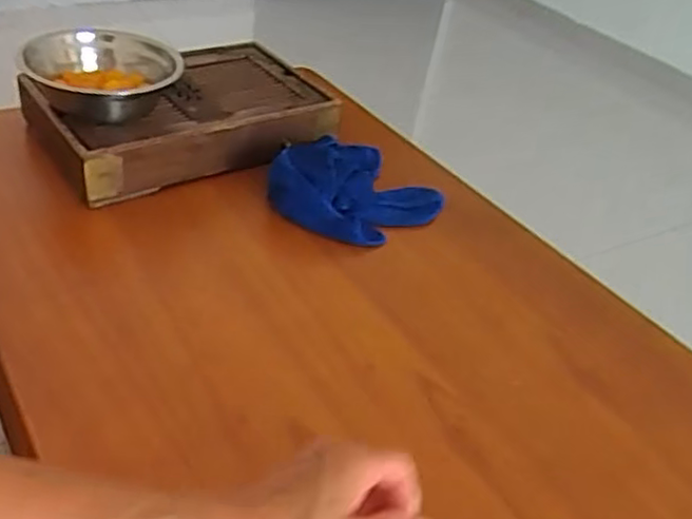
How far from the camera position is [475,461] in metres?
0.51

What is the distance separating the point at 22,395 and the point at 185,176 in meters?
0.31

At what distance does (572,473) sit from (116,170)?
51.0 cm

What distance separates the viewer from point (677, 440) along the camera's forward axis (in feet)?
1.77

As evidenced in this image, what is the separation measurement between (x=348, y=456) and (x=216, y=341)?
0.26 m

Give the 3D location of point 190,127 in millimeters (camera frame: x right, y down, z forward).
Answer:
(-170, -145, 734)

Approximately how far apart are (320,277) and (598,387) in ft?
0.87

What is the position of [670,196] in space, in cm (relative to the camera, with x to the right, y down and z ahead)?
(84.2, -16.3, 181.1)

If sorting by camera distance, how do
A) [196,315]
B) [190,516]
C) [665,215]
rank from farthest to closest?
[665,215] → [196,315] → [190,516]

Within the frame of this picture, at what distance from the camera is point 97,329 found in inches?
22.84

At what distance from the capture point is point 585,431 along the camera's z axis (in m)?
0.55

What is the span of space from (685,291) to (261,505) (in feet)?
4.74

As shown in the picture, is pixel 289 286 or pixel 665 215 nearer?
pixel 289 286

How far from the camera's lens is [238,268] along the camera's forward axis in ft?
2.14

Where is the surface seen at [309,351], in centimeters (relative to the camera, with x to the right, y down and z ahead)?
(-3.1, 7.9, 58.2)

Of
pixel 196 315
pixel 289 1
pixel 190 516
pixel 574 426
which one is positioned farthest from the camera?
pixel 289 1

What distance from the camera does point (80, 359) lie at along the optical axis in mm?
551

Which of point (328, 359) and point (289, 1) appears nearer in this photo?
point (328, 359)

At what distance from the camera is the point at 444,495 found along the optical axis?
0.48 m

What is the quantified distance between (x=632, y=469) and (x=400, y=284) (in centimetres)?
25.3

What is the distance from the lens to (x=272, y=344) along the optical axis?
58.3 centimetres

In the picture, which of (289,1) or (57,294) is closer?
(57,294)

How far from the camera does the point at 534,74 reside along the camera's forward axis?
212.4 cm
